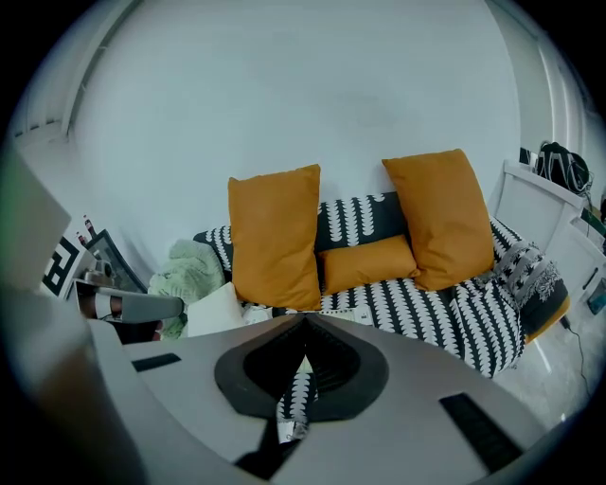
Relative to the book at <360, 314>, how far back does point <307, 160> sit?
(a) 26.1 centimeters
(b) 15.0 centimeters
b
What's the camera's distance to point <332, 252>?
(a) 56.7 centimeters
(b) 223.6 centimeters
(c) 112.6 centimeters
a
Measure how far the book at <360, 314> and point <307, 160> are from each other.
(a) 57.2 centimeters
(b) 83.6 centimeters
a
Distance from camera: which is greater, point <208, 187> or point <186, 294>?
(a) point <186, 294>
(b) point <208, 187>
b
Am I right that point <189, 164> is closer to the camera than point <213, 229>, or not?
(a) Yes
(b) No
a
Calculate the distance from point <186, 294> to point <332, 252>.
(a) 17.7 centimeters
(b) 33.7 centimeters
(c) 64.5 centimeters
c
